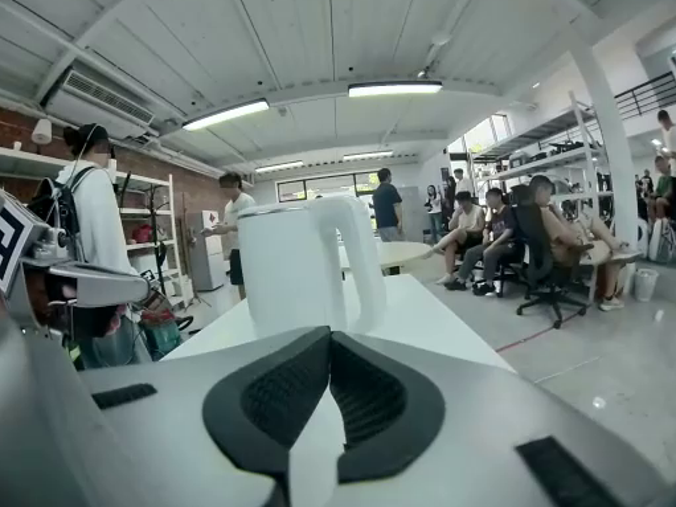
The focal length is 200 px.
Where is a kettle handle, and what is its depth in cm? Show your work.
Position in the image: (345, 213)
Edge pixels: (338, 197), (375, 323)
Size in the image = √((375 − 338)² + (323 − 197)²) = 131 px
Actual size ≈ 14.2 cm
Distance = focal length × actual size ÷ size in the image = 200 × 14.2 ÷ 131 = 21.7 cm
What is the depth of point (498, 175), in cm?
237.0
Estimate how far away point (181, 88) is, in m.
1.718
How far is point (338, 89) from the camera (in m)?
2.200
